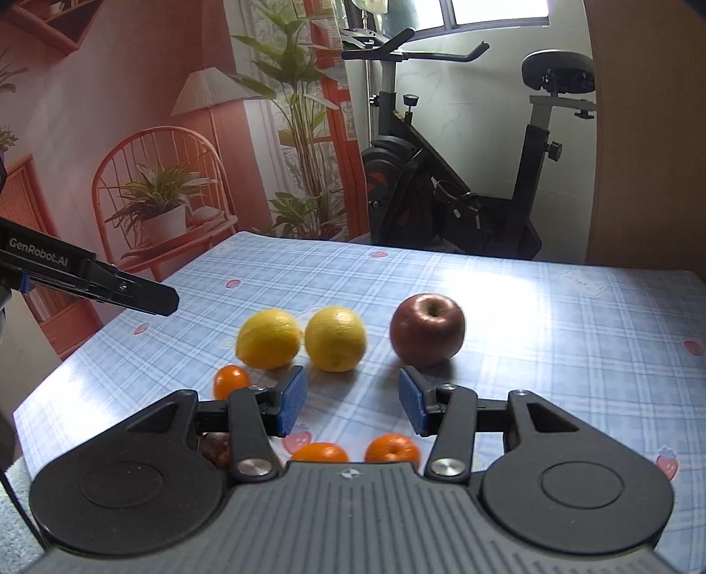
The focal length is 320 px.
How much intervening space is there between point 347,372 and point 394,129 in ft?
3.483

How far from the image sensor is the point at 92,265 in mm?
123

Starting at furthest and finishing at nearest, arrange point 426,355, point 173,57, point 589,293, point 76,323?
point 76,323
point 173,57
point 589,293
point 426,355

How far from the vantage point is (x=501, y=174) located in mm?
1132

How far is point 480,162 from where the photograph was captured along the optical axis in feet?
3.873

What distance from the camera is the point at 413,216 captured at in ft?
3.976

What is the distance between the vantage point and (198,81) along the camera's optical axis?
2.419 feet

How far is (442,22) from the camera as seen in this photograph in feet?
3.509

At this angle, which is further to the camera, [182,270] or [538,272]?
[182,270]

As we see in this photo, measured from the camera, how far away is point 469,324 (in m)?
0.320

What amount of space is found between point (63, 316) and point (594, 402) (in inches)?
45.47

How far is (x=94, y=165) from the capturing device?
656 mm

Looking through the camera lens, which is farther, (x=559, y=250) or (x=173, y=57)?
(x=559, y=250)

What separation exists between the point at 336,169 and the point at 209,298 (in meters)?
0.817

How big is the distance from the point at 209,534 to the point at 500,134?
1.337m

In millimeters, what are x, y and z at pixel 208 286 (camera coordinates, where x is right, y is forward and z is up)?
(-220, 490, 10)

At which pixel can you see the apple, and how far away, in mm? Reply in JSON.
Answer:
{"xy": [427, 329], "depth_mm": 249}

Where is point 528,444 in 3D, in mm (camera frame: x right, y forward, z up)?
(39, 60, -33)
